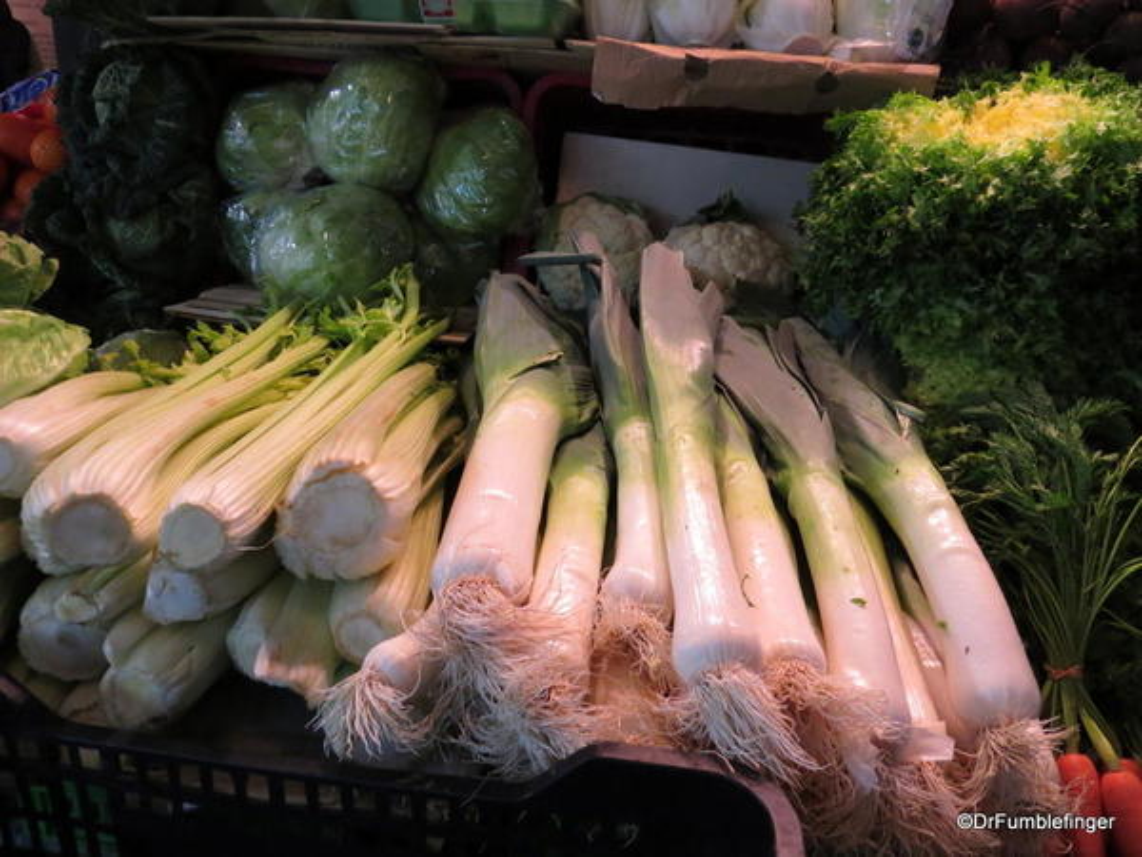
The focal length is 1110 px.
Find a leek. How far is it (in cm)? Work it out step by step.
Pixel: (705, 534)
Edge pixels: (655, 244), (747, 766)
Apparent span = sqrt((747 - 655)^2 + (766 - 244)^2) = 530 px
Physical span ≈ 39.6 cm
Distance from the camera = focal length * physical span / apparent span = 1110 * 39.6 / 530 = 82.9 cm
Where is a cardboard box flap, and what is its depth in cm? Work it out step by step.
Pixel: (747, 80)
Edge pixels: (594, 73), (933, 84)
Apparent span = sqrt((933 - 594)^2 + (84 - 73)^2) = 339 px
Physical span ≈ 33.2 cm
Distance from the camera = focal length * physical span / apparent span = 1110 * 33.2 / 339 = 108.7 cm
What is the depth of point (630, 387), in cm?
99.6
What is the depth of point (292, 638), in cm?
88.5
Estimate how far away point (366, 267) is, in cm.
124.4
